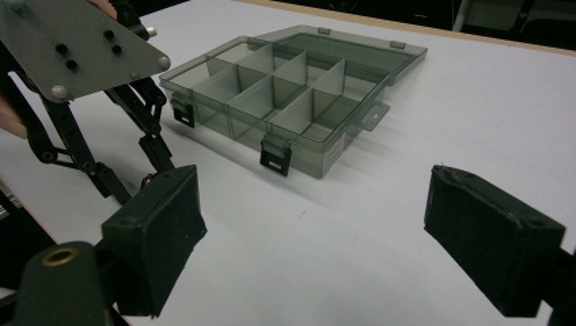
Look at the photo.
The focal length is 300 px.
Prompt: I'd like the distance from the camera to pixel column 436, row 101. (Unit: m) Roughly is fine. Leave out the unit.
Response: 0.32

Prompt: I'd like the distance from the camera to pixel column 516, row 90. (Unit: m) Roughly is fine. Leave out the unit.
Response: 0.32

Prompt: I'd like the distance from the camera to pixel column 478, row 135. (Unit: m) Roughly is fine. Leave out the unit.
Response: 0.27

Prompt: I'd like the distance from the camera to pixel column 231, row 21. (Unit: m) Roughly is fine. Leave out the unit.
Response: 0.53

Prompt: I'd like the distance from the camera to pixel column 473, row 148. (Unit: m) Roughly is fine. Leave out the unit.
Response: 0.26

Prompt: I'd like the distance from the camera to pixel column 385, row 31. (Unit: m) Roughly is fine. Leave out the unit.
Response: 0.46

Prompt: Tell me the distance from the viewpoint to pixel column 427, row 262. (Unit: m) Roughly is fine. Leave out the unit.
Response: 0.19

